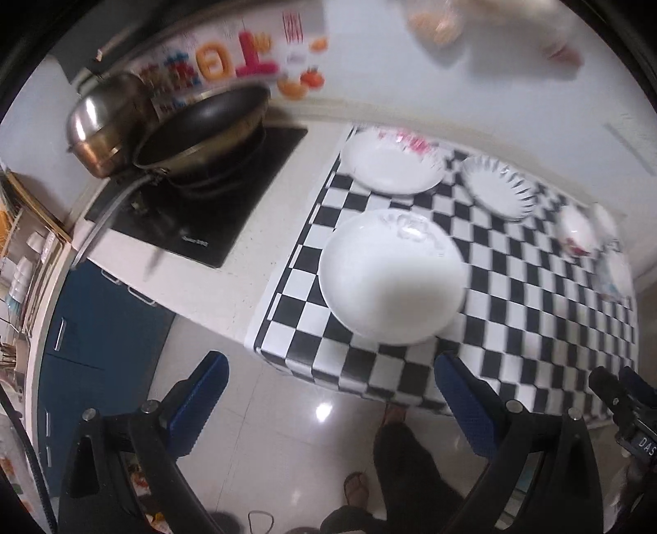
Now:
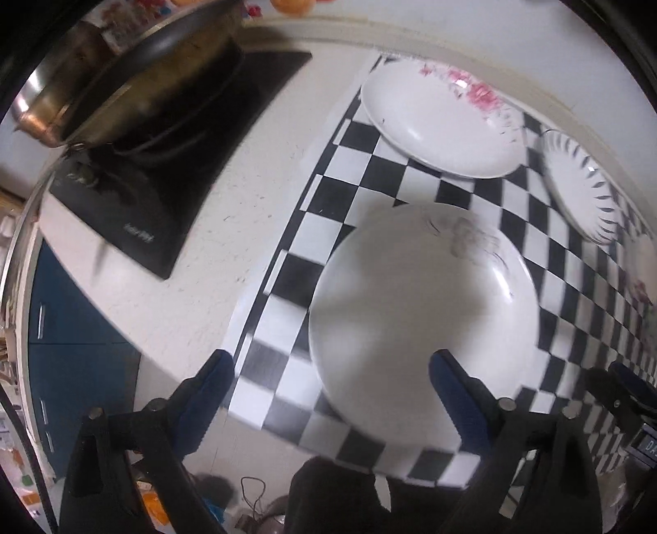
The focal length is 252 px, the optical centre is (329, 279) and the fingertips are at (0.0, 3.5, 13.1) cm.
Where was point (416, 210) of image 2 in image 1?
[373, 212]
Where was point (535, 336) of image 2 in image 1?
[466, 281]
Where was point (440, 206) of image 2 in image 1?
[389, 209]
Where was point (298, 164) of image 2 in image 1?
[305, 199]
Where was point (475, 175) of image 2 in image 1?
[410, 193]
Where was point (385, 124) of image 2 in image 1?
[356, 172]
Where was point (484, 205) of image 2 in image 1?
[420, 210]
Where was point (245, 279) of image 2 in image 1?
[275, 262]
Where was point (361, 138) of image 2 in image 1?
[342, 183]
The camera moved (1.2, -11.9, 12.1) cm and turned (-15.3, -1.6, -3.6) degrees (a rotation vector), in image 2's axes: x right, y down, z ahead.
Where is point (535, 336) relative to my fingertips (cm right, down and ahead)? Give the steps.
In image 1: (466, 281)
Lens distortion: too large to triangulate
Depth by eye ≈ 17.6 cm
Right of the camera ≈ 19.6 cm
Down from the camera ≈ 5.4 cm
Offset = (right, down, depth) - fingertips = (19.6, 5.4, 17.6) - (0.0, 3.5, 13.1) = (19.6, 1.9, 4.5) cm
Would the fingertips close on that exact spot? no
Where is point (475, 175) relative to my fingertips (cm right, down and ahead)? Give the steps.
In image 1: (410, 193)
Lens distortion: too large to triangulate
Depth by eye ≈ 19.6 cm
Right of the camera ≈ 13.9 cm
Down from the camera ≈ -9.8 cm
Offset = (right, down, depth) - fingertips = (13.9, -9.8, 19.6) - (0.0, 3.5, 13.1) = (13.9, -13.3, 6.5) cm
Would the fingertips close on that exact spot? no
